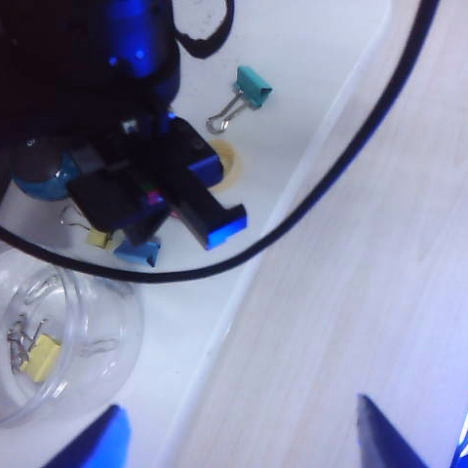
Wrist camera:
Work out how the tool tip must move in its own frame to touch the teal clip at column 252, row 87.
Left 1.4 cm, up 2.2 cm, forward 24.5 cm.
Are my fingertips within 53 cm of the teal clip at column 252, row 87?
Yes.
